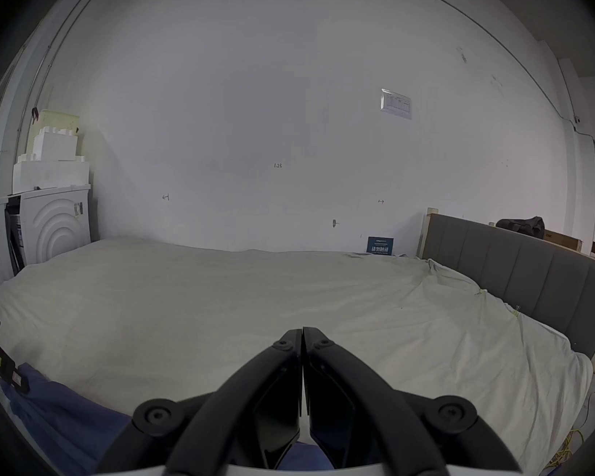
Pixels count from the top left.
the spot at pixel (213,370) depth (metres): 0.313
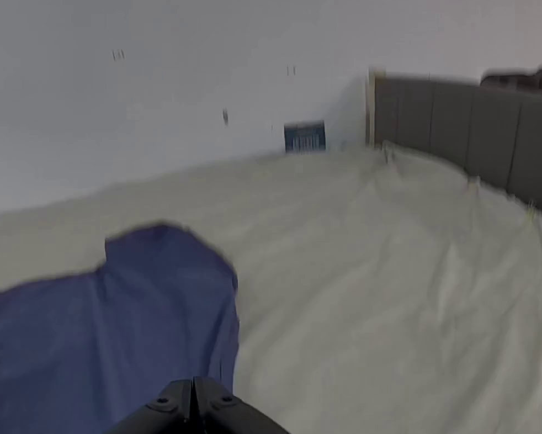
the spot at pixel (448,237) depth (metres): 0.565
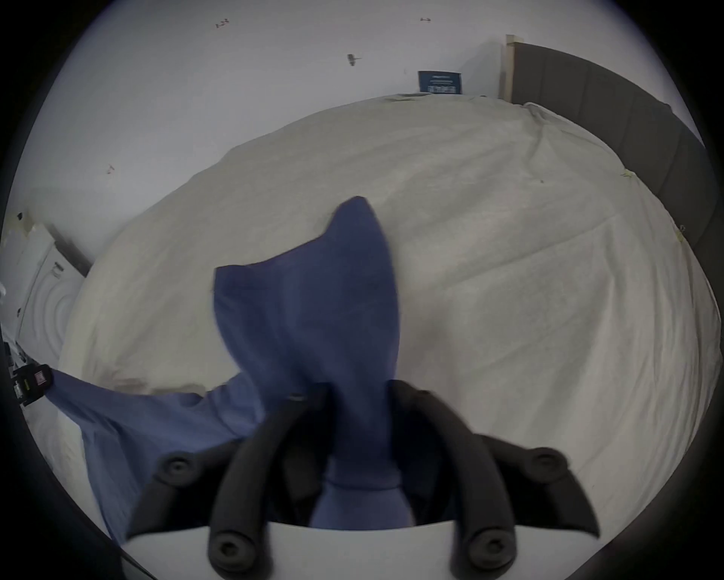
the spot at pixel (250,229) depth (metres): 0.210
